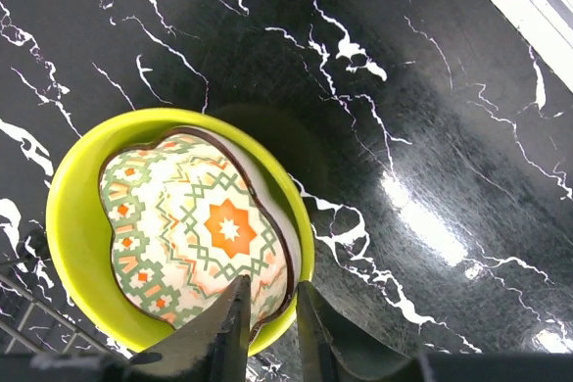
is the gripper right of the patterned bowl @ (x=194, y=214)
Yes

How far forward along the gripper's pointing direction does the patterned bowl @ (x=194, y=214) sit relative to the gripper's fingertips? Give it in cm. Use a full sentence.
The remaining forward travel before the fingers are even with the patterned bowl @ (x=194, y=214) is 4.2 cm.

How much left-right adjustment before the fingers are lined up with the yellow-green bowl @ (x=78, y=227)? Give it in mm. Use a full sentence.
The lateral move that lines the hand up with the yellow-green bowl @ (x=78, y=227) is 85 mm left.

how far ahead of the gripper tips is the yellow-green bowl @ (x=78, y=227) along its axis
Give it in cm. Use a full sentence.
In the gripper's forward direction, the gap from the tips to the yellow-green bowl @ (x=78, y=227) measures 3.2 cm.

